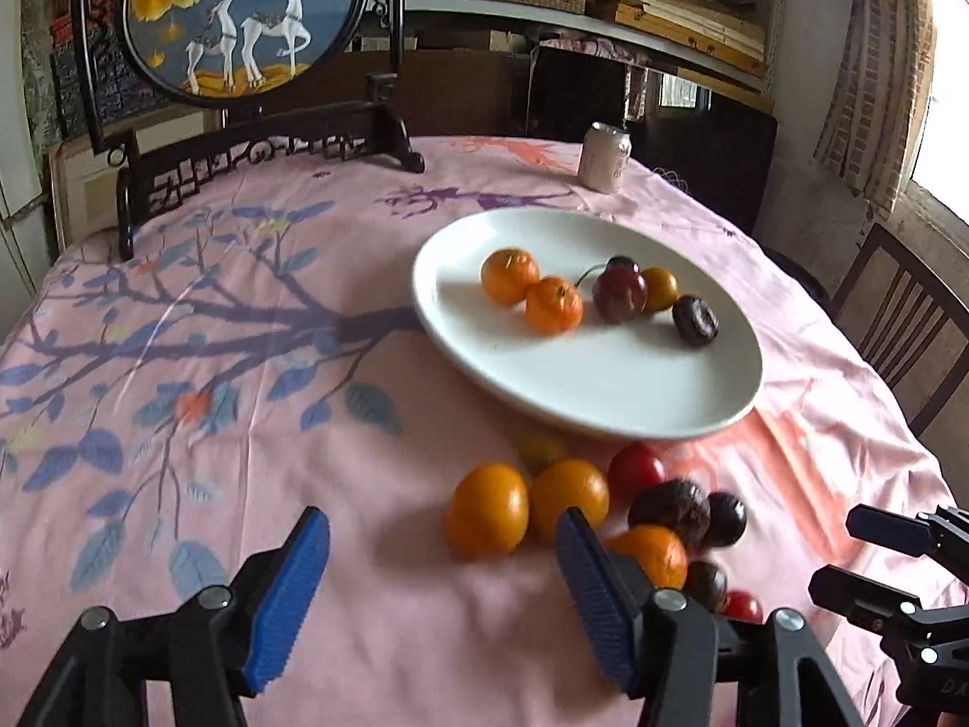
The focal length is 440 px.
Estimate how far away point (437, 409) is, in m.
0.238
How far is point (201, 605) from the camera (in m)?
0.068
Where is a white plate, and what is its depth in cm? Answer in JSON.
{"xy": [612, 380], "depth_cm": 25.5}
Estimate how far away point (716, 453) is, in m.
0.226
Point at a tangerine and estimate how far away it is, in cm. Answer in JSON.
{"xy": [485, 521], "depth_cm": 16.6}
